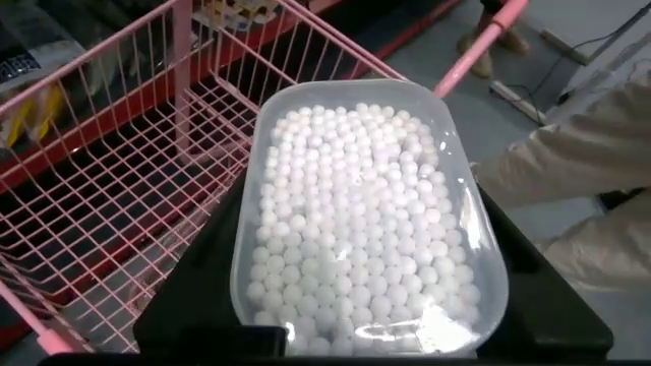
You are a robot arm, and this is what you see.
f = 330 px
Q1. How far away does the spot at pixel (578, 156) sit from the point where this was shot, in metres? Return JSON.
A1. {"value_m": 0.69}

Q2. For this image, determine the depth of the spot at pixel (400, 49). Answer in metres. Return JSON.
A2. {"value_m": 1.63}

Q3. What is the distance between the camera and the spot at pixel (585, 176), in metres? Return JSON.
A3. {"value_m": 0.69}

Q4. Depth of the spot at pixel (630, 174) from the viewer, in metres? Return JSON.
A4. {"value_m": 0.62}

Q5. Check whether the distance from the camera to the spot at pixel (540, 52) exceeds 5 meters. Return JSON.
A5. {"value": false}

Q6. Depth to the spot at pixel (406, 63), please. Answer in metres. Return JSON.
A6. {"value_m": 1.60}

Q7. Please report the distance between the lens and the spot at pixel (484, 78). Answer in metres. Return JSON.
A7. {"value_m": 1.65}

